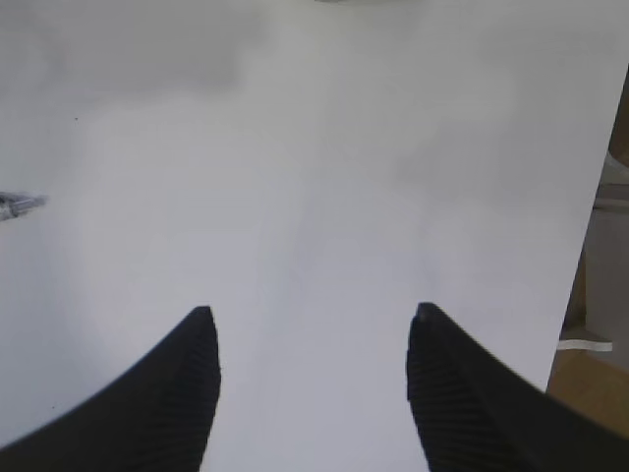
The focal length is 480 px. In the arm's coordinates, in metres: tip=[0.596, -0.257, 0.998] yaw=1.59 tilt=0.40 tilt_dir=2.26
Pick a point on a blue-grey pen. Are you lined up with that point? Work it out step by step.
Blue-grey pen: at (16, 206)
Where the gripper would land: (206, 200)
Error right in the image ≈ -0.106 m
Error up in the image ≈ 0.003 m
Image right, in the arm's axes = (cos(yaw), sin(yaw)) = (cos(1.59), sin(1.59)) = (-0.019, 1.000)
Image up, in the arm's axes = (-sin(yaw), cos(yaw)) = (-1.000, -0.019)
Move = error right * image right + error up * image up = -0.106 * (-0.019, 1.000) + 0.003 * (-1.000, -0.019) = (-0.001, -0.106) m
Target = tip + move = (0.596, -0.257) + (-0.001, -0.106) = (0.595, -0.363) m
Distance to move = sqrt((-0.001)^2 + (-0.106)^2) = 0.106 m
Lined up (within 0.02 m)? 0.106 >= 0.02, so no
